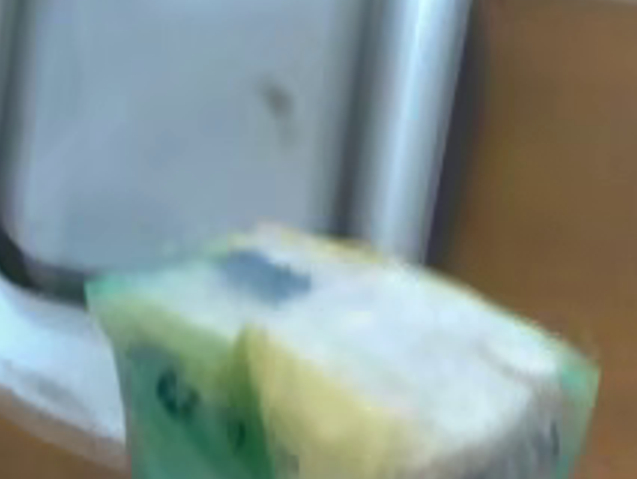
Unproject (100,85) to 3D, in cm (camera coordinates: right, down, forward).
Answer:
(-4.0, -2.8, 18.5)

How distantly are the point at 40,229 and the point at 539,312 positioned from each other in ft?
0.369

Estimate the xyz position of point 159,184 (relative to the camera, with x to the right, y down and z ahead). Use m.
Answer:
(-0.028, -0.010, 0.181)

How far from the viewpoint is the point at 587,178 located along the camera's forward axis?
0.232m

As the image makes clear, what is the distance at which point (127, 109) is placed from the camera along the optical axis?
183 millimetres

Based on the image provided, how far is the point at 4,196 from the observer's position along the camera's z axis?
19.2 cm

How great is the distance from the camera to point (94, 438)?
245mm

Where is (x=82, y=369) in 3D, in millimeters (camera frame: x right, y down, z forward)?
(-44, 25, 189)

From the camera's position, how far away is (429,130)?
17.0 cm

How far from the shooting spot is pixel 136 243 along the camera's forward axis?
0.595 ft

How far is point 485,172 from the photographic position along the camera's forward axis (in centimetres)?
23.9

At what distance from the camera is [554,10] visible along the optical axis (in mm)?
247

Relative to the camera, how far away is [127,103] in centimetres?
18.3

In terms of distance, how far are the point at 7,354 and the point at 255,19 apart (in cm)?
8.1
